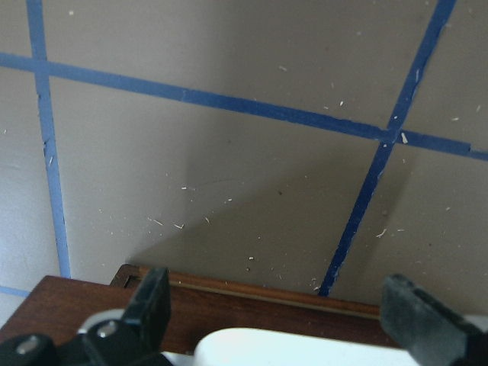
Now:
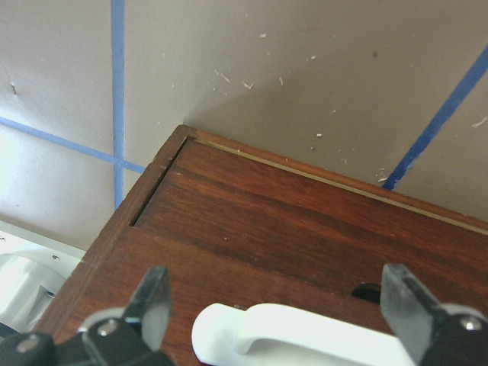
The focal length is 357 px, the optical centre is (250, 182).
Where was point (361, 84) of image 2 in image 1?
[275, 215]
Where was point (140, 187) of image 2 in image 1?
hidden
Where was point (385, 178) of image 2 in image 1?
[319, 287]
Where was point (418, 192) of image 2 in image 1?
[351, 294]
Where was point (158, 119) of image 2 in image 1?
[103, 261]
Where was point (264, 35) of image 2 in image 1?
[185, 188]
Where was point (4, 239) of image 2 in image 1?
out of view
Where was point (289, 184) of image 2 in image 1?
[230, 310]
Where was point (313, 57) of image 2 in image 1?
[229, 199]
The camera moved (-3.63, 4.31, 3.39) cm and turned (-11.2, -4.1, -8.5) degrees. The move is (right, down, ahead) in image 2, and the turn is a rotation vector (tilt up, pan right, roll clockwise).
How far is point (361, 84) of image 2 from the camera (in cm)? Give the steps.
Match in image 1: (275, 215)
Lens distortion: small
Without the rotation = (275, 215) rotated by (11.2, 4.1, 8.5) degrees = (301, 150)
Disparity in y = 150 - 84 = 66 px
Pixels from centre = 150 - 182 = -32 px
Depth = (focal length · move down - pixels from centre · move ahead) / disparity = (357 · 4.31 - (-32) · 3.39) / 66 = (1538.67 - (-108.48)) / 66 = 1647.15 / 66 = 25.0 cm
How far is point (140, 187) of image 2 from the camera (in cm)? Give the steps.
Match in image 1: hidden, so can't triangulate
Depth ≈ 24.0 cm
